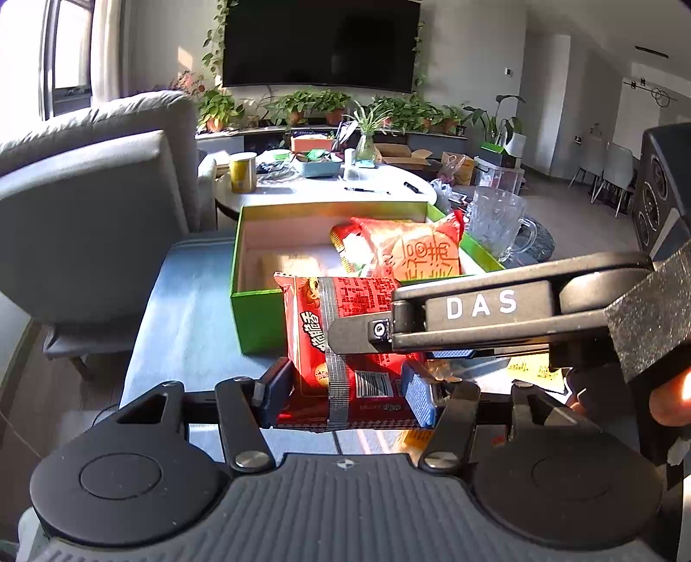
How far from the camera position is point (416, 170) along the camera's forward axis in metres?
2.195

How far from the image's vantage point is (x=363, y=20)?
5.889ft

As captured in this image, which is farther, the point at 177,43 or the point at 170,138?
the point at 177,43

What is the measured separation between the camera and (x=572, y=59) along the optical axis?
2422mm

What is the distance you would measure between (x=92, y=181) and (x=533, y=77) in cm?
418.8

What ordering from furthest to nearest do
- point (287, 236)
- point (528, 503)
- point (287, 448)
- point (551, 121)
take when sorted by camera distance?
1. point (551, 121)
2. point (287, 236)
3. point (287, 448)
4. point (528, 503)

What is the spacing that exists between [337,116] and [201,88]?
1.008 m

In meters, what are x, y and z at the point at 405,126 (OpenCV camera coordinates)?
(0.466, -1.264, 2.259)

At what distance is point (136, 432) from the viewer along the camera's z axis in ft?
0.201

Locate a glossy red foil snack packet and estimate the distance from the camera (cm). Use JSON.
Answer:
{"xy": [308, 360], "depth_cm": 14.3}

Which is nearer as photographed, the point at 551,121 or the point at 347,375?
the point at 347,375

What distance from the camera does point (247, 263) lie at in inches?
13.49

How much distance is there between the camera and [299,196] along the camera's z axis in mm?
858

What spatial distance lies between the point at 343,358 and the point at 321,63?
245.5 cm

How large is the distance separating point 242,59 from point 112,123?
194.7cm

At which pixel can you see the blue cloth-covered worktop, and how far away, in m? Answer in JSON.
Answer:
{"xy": [182, 311], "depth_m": 0.306}

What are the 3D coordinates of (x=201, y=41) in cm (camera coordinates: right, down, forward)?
(-98.9, -170.3, 156.7)

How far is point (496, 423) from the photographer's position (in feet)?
0.280

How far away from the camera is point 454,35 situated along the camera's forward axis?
206.0 cm
